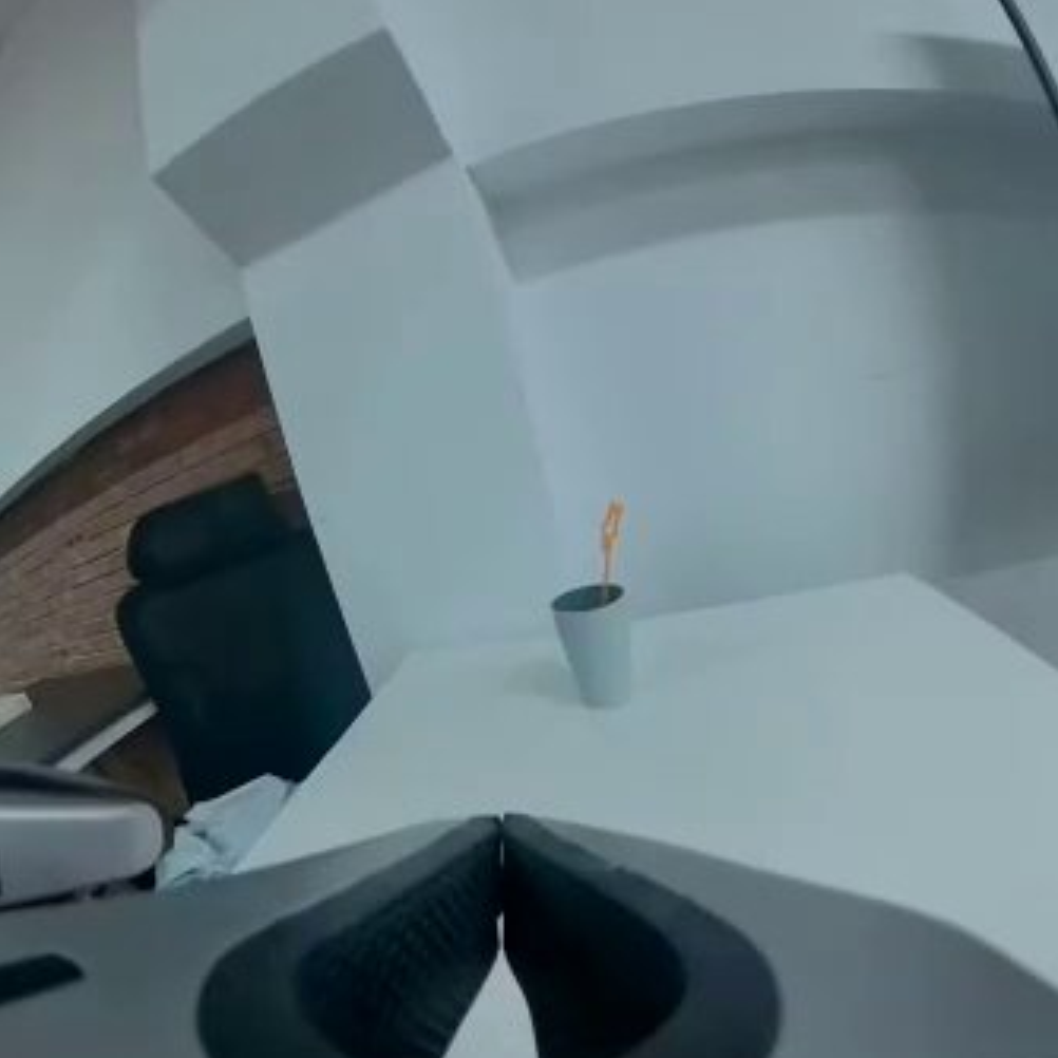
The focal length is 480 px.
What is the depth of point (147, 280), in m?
0.730
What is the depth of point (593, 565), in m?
0.863
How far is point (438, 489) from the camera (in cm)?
69.6
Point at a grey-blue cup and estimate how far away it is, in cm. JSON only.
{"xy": [590, 625], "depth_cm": 45.7}
